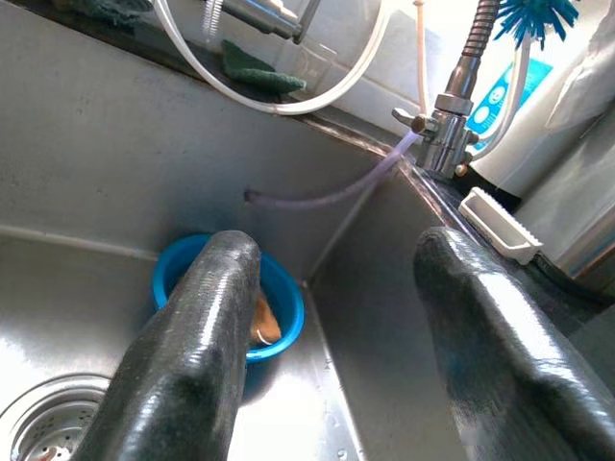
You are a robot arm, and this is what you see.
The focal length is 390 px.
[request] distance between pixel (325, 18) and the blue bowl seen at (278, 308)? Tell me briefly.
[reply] Around 30.8 cm, point to point.
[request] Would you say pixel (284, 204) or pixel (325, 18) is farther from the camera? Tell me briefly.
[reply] Looks like pixel (284, 204).
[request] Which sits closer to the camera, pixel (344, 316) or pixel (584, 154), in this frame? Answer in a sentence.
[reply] Pixel (584, 154) is nearer.
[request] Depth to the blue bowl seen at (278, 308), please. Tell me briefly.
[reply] About 44.7 cm.
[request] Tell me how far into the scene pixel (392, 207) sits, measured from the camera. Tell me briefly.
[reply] Estimated at 42.0 cm.
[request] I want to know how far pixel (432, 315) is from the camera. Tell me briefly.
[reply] Maybe 9.0 cm.
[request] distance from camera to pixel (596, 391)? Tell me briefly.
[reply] Somewhere near 5.4 cm.
